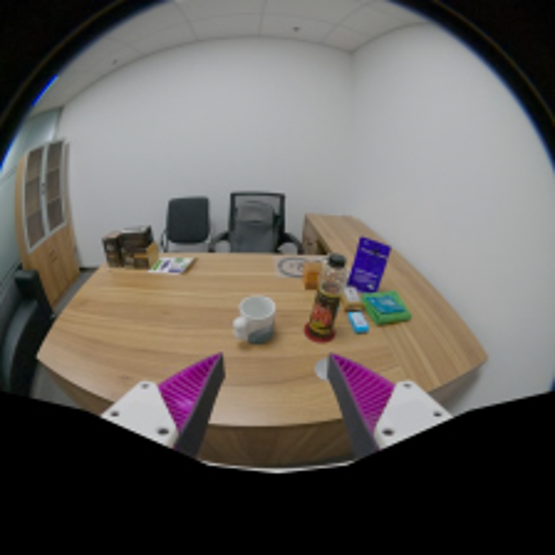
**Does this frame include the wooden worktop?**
Yes.

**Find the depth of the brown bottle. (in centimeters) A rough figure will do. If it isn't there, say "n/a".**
52 centimetres.

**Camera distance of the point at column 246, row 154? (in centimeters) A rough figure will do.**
168 centimetres.

